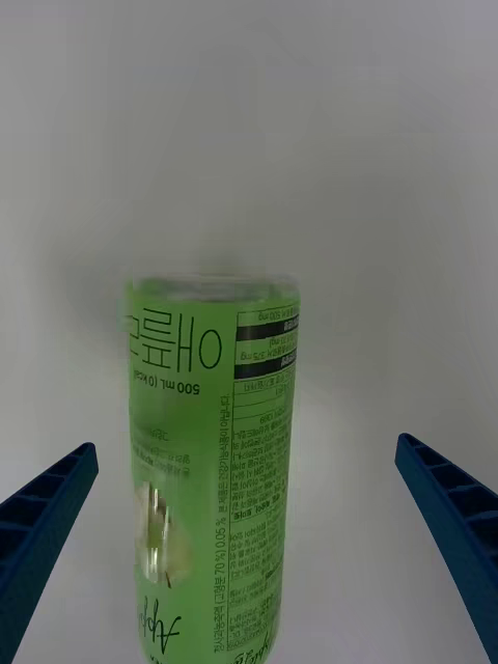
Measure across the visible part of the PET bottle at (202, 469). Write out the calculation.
Actual size ≈ 5.8 cm
Opposite edges: (132, 469), (288, 469)
Size in the image = 288 - 132 = 156 px
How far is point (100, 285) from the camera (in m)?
0.19
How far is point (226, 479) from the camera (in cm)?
13.5
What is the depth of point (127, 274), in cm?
18.5
